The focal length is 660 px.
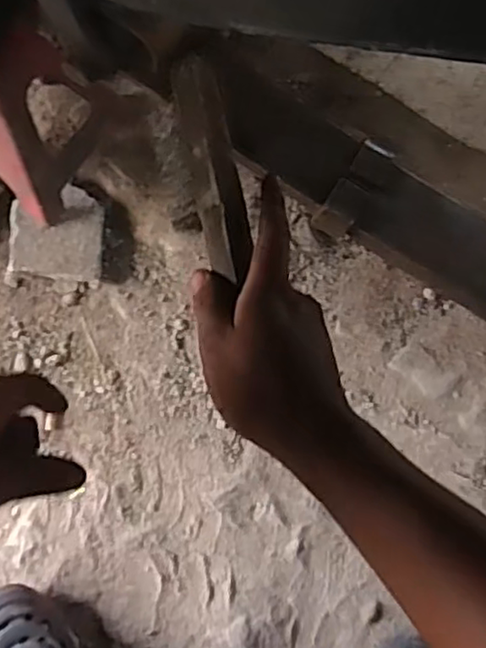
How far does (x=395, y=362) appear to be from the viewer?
2.303 ft

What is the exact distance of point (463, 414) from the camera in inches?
27.16

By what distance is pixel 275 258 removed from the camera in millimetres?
388

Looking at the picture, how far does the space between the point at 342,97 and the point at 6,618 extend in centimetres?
64.2

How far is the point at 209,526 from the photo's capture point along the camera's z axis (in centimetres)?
68.7

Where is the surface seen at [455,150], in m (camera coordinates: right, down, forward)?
(0.251, -0.205, 0.756)

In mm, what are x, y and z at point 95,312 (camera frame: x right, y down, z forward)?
(-163, -14, 746)

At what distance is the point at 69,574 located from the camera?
0.684 meters

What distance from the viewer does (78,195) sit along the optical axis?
73.8 centimetres

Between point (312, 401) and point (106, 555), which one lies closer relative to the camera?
point (312, 401)

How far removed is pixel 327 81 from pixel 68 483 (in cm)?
59.1

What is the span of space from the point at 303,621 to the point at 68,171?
527mm

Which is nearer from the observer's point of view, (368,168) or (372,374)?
(368,168)

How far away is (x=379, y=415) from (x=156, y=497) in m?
0.245

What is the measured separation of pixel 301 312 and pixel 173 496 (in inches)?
15.21

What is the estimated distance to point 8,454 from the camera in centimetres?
33.2

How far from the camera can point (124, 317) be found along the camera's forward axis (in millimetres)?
743

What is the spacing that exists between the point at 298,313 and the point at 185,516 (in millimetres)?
389

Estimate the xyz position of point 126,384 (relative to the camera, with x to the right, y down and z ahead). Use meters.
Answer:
(-0.126, 0.065, 0.732)

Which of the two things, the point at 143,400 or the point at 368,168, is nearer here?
the point at 368,168

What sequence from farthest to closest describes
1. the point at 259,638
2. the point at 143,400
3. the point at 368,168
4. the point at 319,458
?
1. the point at 143,400
2. the point at 259,638
3. the point at 368,168
4. the point at 319,458

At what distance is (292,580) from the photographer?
67.5 centimetres

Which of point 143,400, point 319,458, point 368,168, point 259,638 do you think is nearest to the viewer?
point 319,458
